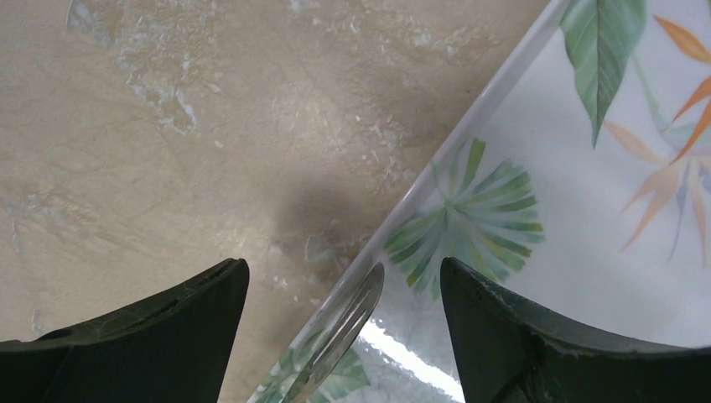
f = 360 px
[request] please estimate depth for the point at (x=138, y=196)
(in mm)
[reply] 173 mm
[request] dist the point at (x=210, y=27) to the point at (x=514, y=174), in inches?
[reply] 5.8 in
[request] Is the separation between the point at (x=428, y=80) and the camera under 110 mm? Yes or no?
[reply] no
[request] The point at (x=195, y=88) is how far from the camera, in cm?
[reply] 16.1 cm
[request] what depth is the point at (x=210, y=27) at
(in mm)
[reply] 155 mm
